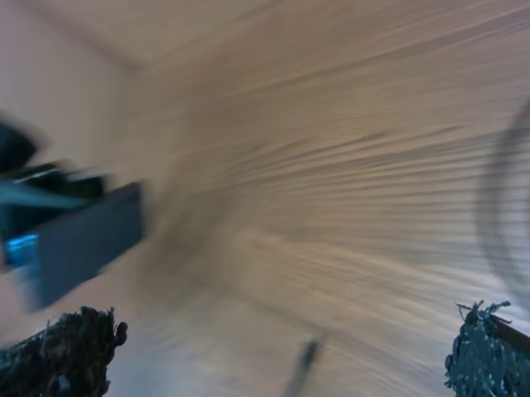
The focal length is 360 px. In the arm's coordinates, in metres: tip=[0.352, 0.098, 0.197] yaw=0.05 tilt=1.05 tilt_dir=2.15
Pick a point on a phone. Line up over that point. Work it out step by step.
Phone: at (83, 245)
Where the gripper would land: (498, 345)
Error right in the picture ≈ -0.295 m
Error up in the picture ≈ 0.088 m
Picture right, in the arm's axes = (cos(yaw), sin(yaw)) = (cos(0.05), sin(0.05)) = (0.999, 0.050)
Picture up, in the arm's axes = (-sin(yaw), cos(yaw)) = (-0.050, 0.999)
Move = error right × picture right + error up × picture up = -0.295 × (0.999, 0.050) + 0.088 × (-0.050, 0.999) = (-0.299, 0.073) m
New position = tip + move = (0.352, 0.098) + (-0.299, 0.073) = (0.053, 0.171) m
Length of the move = √((-0.299)² + 0.073²) = 0.308 m
Already lined up (within 0.02 m)? 0.308 ≥ 0.02, so no
